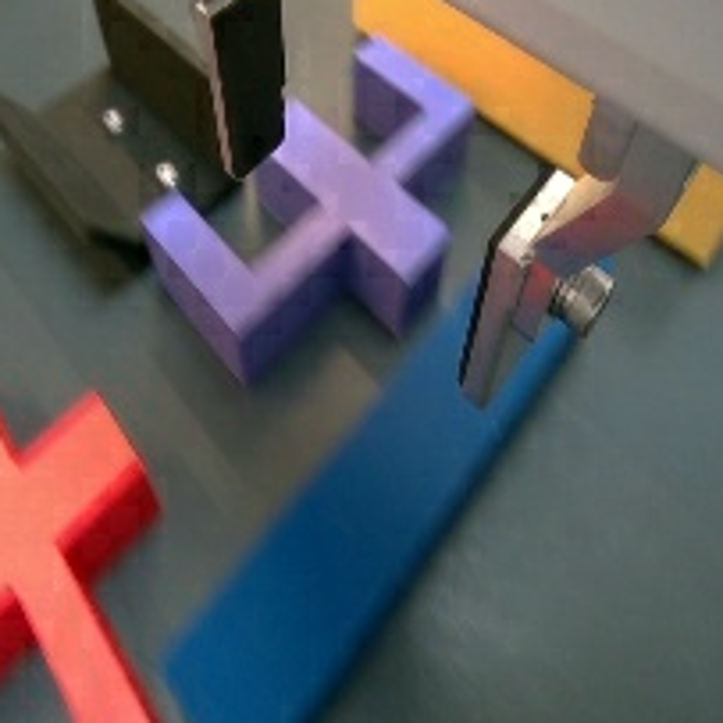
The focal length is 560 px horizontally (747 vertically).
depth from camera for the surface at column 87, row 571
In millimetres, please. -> Approximately 193 millimetres
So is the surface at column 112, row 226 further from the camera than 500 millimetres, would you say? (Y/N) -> N
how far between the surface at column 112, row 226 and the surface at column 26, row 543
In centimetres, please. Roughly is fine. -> Approximately 12 centimetres
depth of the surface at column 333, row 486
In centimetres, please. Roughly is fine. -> Approximately 18 centimetres
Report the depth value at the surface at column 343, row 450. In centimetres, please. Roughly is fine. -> Approximately 19 centimetres
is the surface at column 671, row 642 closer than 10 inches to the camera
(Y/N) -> Y
